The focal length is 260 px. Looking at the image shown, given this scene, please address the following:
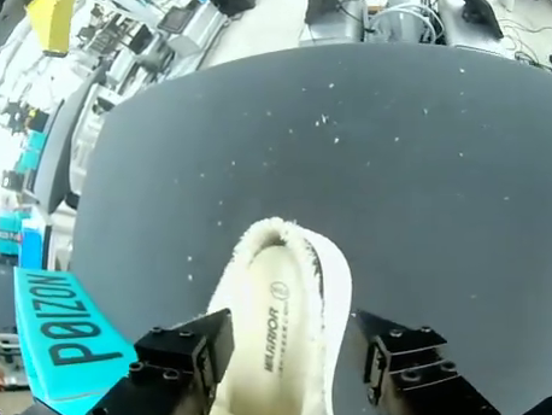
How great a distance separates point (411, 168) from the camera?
165mm

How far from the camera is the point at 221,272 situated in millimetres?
224

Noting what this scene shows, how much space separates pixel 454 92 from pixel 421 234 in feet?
0.411

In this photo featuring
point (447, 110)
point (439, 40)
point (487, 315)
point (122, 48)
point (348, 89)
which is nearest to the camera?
point (487, 315)

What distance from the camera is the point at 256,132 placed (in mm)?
240

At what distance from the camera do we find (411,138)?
16.9 centimetres

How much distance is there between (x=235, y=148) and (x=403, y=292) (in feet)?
0.645

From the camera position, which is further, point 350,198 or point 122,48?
point 122,48

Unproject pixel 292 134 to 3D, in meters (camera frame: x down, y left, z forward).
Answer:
(-0.065, -0.014, 0.220)

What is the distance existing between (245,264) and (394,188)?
117 millimetres

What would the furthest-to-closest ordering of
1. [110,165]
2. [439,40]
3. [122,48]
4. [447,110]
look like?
[122,48], [439,40], [110,165], [447,110]

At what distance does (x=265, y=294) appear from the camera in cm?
15.8

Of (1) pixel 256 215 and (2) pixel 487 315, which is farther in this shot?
(1) pixel 256 215

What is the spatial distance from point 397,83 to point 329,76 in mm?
65

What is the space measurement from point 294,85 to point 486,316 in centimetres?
25.8

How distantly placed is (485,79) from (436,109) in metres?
0.066

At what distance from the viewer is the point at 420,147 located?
0.165m

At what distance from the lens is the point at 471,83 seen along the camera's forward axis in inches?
5.90

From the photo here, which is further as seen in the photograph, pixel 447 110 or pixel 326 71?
pixel 326 71

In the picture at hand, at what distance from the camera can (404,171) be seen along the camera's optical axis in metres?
0.167

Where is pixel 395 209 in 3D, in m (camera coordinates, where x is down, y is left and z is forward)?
(0.000, -0.084, 0.165)

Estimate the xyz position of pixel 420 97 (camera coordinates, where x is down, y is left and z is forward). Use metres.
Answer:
(-0.093, -0.116, 0.171)

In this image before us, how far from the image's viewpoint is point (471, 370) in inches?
4.31
